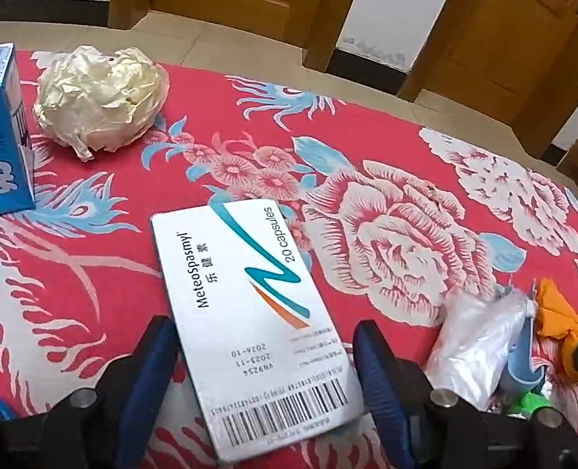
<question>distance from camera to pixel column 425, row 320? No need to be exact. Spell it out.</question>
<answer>sixteen centimetres</answer>
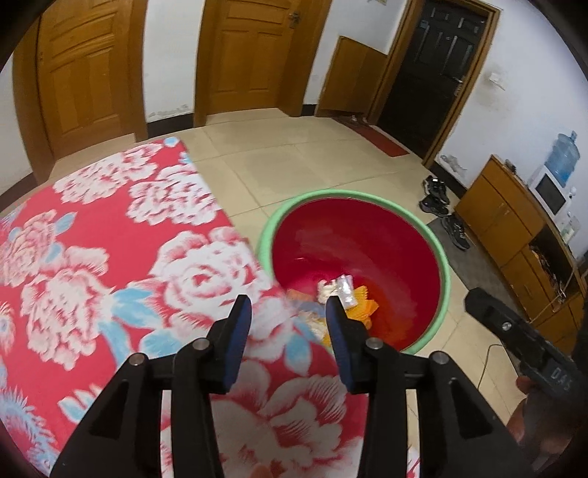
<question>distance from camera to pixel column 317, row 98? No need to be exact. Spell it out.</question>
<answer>one hundred eighty-one centimetres</answer>
